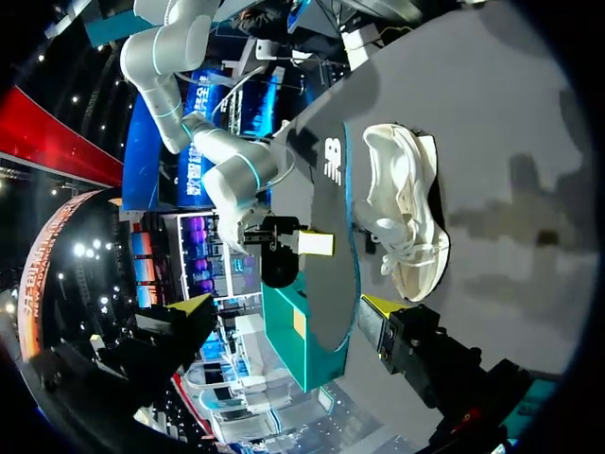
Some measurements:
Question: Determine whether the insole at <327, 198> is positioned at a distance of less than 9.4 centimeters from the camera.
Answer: No

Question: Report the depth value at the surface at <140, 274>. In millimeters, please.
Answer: 4792 millimeters.

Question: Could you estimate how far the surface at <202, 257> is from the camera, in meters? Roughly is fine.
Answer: Somewhere near 5.68 meters.

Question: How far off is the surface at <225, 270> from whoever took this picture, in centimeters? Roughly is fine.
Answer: Roughly 583 centimeters from the viewpoint.

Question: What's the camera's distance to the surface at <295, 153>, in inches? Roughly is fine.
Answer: The surface at <295, 153> sits about 29 inches away.

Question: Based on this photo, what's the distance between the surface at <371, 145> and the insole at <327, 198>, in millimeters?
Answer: Roughly 136 millimeters.

